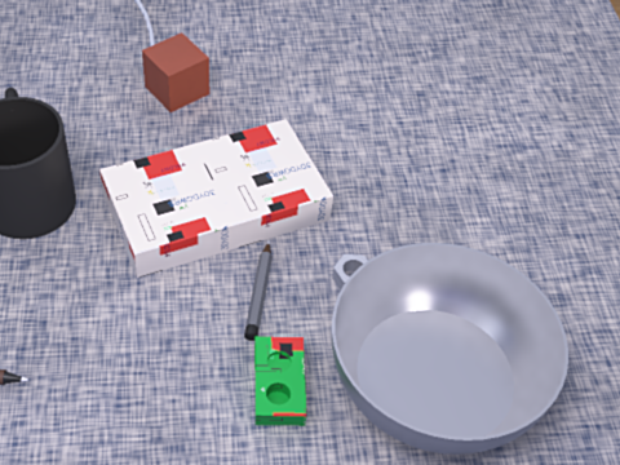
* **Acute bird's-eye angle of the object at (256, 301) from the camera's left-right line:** 83°
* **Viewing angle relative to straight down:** 40°
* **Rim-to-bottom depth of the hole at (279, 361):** 4 mm
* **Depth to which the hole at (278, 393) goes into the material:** 12 mm
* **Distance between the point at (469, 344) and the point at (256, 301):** 152 mm
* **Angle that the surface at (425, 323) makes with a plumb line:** 90°
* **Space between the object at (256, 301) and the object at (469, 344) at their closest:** 57 mm
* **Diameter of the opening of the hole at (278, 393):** 17 mm
